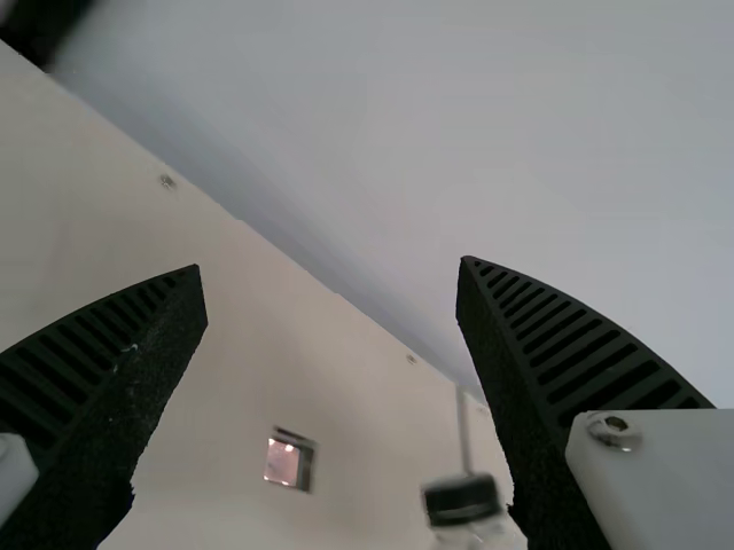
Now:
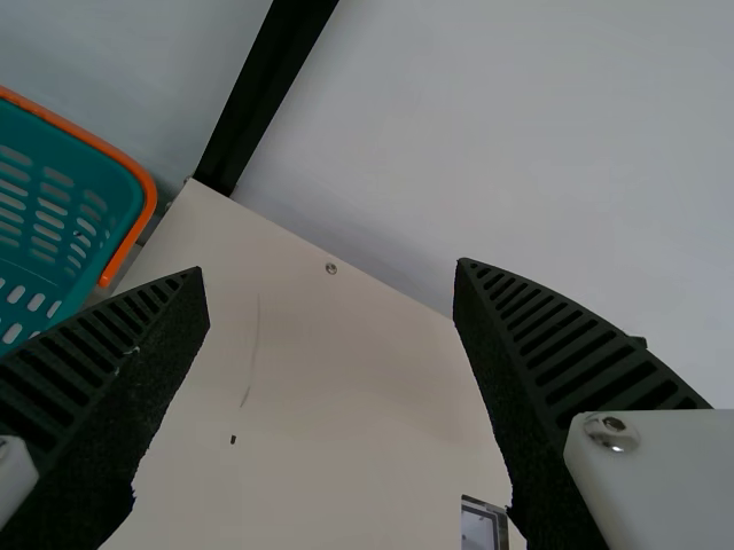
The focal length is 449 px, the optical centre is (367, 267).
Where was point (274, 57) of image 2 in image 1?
out of view
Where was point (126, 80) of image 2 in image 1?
out of view
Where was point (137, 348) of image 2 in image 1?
on the gripper
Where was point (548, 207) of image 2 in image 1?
[394, 154]
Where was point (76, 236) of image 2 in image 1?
out of view
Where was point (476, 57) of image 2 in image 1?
out of view
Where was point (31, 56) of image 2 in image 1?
out of view
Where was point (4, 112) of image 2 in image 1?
out of view
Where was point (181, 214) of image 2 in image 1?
out of view
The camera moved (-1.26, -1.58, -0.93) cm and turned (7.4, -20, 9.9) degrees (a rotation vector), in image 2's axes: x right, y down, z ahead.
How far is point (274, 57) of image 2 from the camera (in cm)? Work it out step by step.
Same point in image 1: out of view, so can't triangulate
Depth by eye ≈ 34.3 cm
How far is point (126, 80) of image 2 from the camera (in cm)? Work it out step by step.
Same point in image 1: out of view, so can't triangulate
Depth by eye ≈ 42.8 cm
